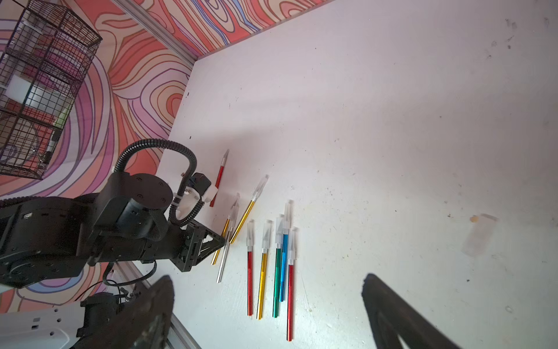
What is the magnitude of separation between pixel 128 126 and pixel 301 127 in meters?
0.630

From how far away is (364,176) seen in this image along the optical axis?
0.939ft

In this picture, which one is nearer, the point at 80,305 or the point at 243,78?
the point at 80,305

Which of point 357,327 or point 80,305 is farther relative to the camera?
point 80,305

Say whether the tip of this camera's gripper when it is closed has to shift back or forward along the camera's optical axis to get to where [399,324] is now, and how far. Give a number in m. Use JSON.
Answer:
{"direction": "back", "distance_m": 0.022}

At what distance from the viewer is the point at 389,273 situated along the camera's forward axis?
0.239m

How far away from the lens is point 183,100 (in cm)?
72.8

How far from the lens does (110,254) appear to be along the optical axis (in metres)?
0.260

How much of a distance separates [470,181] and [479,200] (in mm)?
21

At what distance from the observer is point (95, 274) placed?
2.119ft

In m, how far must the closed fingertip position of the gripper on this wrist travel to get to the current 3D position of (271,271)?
0.258

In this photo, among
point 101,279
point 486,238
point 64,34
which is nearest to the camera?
point 486,238

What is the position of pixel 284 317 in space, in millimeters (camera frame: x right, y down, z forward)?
(22, 204, 298)

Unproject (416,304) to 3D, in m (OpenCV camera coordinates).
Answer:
(0.164, 0.136, 0.217)

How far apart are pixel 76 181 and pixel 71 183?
1.2 centimetres

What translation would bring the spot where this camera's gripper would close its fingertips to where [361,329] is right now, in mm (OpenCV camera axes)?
(113, 127, 144)

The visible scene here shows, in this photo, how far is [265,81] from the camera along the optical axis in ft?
1.584

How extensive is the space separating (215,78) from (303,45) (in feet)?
1.057

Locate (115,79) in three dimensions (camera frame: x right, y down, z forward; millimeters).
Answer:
(-503, -288, 639)

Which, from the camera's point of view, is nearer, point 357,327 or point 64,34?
point 357,327

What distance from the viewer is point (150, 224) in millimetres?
252

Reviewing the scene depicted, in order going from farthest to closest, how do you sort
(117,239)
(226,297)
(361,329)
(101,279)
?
(101,279), (226,297), (117,239), (361,329)

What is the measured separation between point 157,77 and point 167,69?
52 mm

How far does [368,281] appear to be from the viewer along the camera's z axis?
96 mm

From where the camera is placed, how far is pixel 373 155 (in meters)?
0.287

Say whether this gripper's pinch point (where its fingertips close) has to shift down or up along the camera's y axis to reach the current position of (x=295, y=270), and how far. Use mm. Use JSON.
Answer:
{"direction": "down", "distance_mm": 91}

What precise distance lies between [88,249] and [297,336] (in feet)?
0.964
